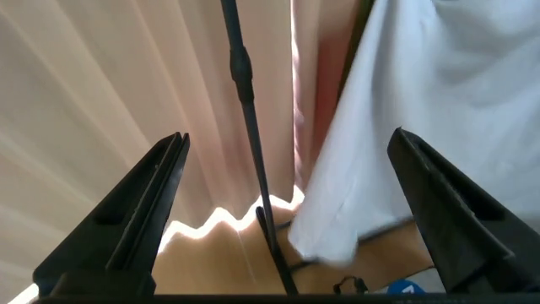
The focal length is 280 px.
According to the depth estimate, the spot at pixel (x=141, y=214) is 4.2 in from the camera.
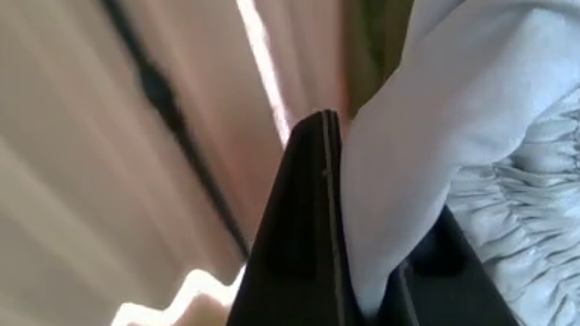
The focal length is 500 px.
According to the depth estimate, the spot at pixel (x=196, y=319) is 48.4 in from the camera.
